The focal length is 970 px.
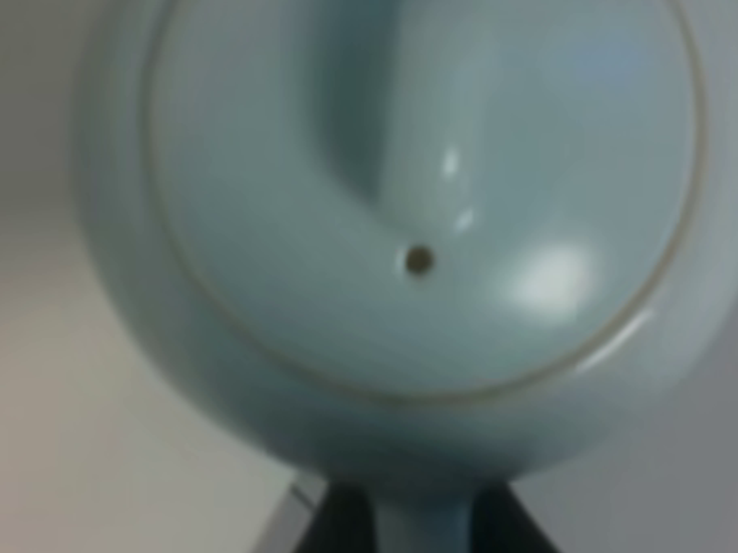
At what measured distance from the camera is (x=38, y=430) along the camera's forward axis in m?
0.234

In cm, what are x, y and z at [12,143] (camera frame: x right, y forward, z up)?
(-6.6, 18.2, 2.5)

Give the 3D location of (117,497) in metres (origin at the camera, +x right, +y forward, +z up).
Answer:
(-0.066, 0.257, -0.058)

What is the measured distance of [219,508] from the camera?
278 millimetres

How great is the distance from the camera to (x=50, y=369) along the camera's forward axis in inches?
8.85

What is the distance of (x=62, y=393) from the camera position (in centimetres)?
23.2

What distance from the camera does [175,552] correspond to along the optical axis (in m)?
0.279

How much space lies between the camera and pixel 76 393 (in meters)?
0.234

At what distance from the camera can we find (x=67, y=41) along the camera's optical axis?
0.177 m

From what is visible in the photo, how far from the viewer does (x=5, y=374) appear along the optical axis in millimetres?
216

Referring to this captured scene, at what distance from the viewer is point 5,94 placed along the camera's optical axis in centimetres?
17.5

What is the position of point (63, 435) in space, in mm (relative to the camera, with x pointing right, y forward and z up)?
(-74, 240, -39)
